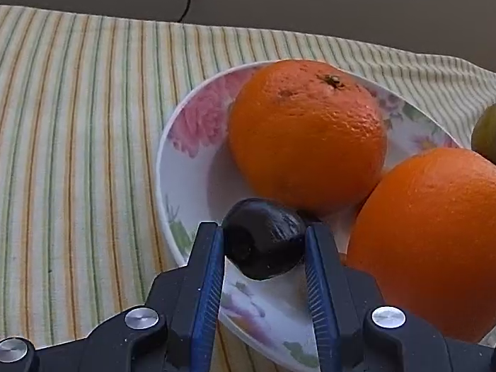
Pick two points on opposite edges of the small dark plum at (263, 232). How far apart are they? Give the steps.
Actual span ≈ 2.2 cm
Edge pixels: (247, 276), (275, 203)
Span in pixels = √((275 - 247)² + (276 - 203)²) = 78 px
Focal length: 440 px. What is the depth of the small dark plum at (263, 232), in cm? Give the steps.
Distance from the camera = focal length × actual span / span in pixels = 440 × 2.2 / 78 = 12.4 cm
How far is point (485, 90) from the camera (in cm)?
36.4
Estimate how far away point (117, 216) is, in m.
0.179
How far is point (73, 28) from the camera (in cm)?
25.8
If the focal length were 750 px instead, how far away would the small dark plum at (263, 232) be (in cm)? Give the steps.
Distance from the camera = focal length × actual span / span in pixels = 750 × 2.2 / 78 = 21.2 cm
